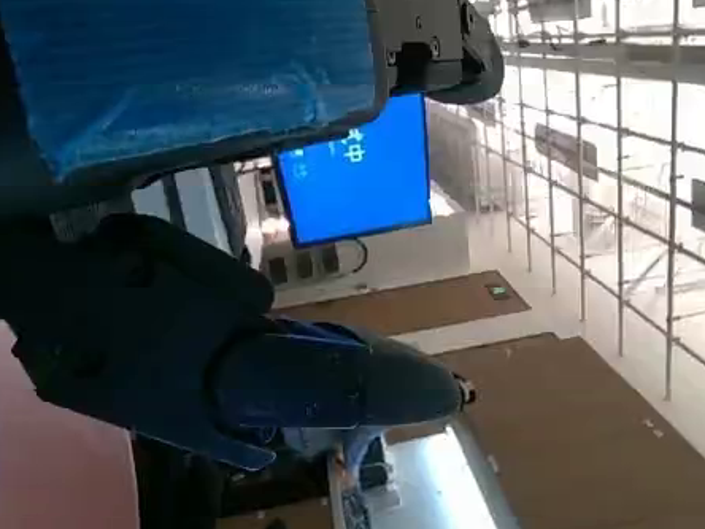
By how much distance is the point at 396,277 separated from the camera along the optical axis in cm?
472.9

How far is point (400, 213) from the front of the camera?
146.7 centimetres

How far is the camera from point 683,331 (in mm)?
3156

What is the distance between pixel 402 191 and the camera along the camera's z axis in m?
1.432

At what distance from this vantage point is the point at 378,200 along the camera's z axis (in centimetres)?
143.5

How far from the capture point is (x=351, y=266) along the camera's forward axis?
472.5 cm

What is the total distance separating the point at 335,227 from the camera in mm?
1459

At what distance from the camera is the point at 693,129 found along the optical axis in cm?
284.1
